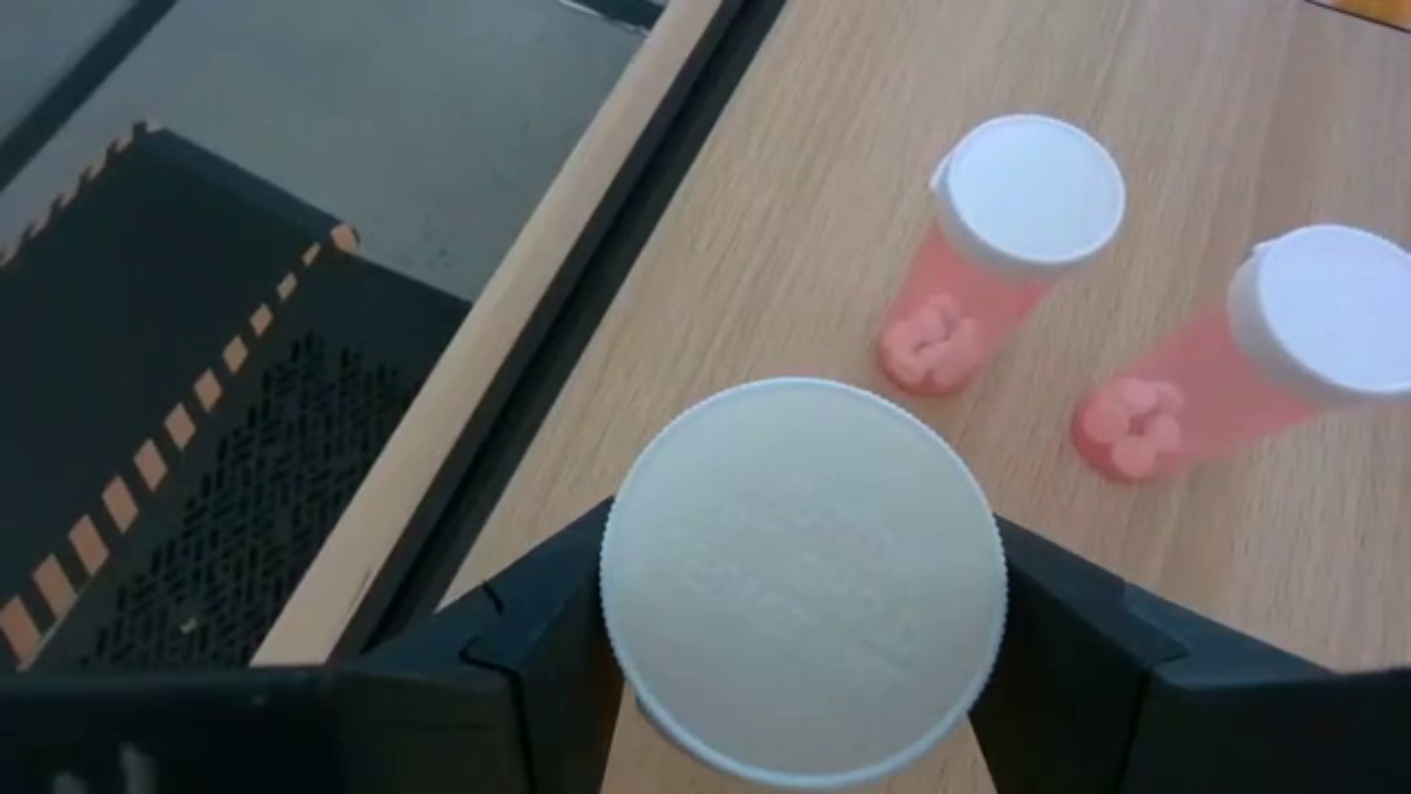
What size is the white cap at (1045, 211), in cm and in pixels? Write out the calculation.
Physical span ≈ 2.6 cm
Edge pixels: (967, 134), (1091, 257)
Apparent span = √((1091 - 967)² + (257 - 134)²) = 175 px
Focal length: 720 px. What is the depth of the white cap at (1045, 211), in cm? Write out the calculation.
Distance from the camera = focal length · physical span / apparent span = 720 · 2.6 / 175 = 10.7 cm
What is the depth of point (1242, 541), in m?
0.147
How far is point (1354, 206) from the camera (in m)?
0.174
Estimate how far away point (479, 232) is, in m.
1.182
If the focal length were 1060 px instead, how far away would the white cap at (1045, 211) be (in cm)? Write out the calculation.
Distance from the camera = focal length · physical span / apparent span = 1060 · 2.6 / 175 = 15.7 cm
